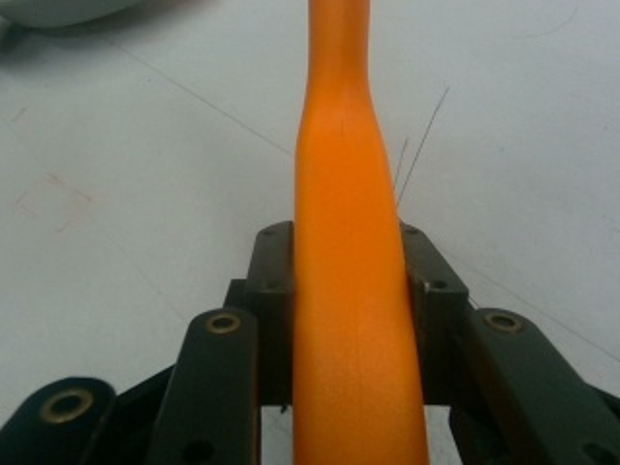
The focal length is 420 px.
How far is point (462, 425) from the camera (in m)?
0.075
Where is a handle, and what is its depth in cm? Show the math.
Position in the image: (345, 194)
Edges: (295, 234), (400, 231)
Apparent size = sqrt((400 - 295)**2 + (234 - 231)**2) = 105 px
Actual size ~ 2.3 cm
Depth = focal length * actual size / apparent size = 420 * 2.3 / 105 = 9.2 cm
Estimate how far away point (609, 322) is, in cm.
14.6
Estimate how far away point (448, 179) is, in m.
0.188
